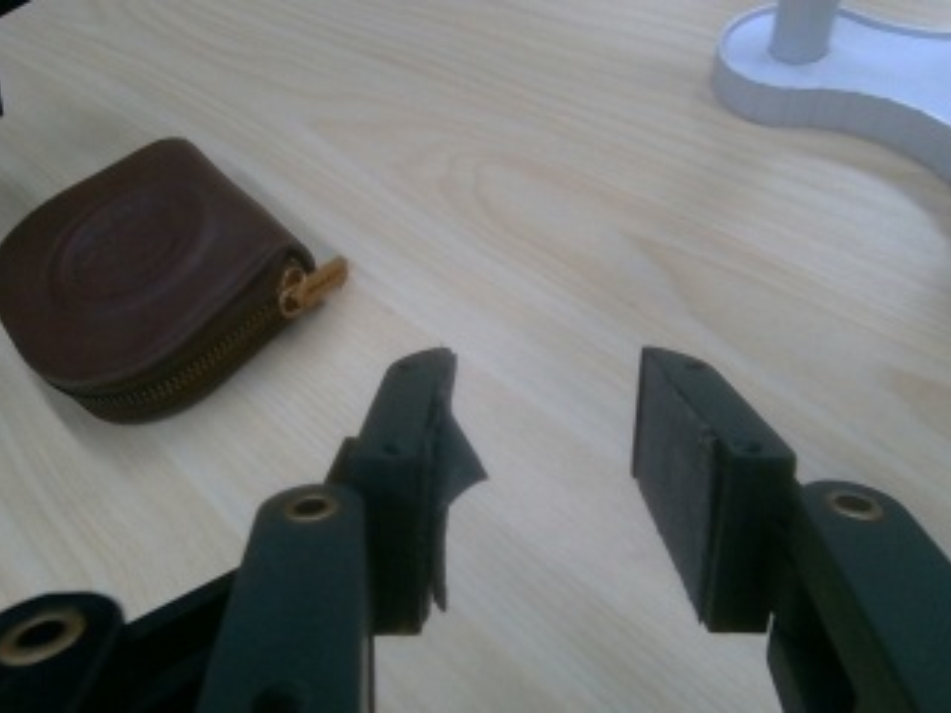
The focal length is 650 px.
- With the gripper fingers opening to 170 mm, is the brown leather zip pouch narrow enough to fit between them? Write 1 for yes and 0 for no.
- 1
- If the camera stays put, does the brown leather zip pouch need to go right or left to end up horizontally centred?
- Right.
